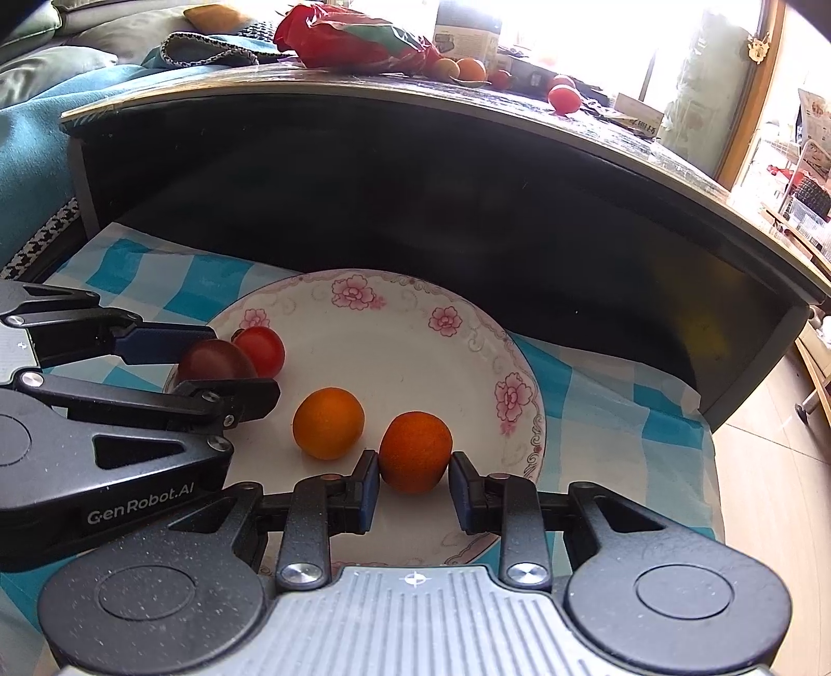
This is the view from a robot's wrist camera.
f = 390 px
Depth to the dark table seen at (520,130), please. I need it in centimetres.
15.2 centimetres
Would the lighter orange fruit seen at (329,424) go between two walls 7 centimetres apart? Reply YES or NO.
YES
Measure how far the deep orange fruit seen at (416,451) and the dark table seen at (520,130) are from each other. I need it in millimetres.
150 millimetres
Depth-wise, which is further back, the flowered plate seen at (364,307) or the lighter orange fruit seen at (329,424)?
the flowered plate
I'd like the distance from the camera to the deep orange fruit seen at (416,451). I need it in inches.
5.2 inches
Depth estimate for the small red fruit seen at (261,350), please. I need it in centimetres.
17.9 centimetres
